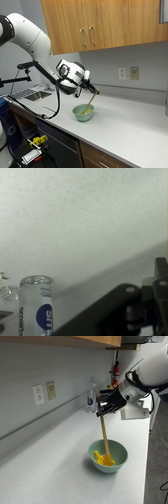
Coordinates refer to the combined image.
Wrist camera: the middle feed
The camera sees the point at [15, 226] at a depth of 44.4 centimeters.
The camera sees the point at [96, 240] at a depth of 51.5 centimeters.
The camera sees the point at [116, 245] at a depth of 54.2 centimeters.
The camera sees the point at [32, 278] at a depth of 63.4 centimeters.
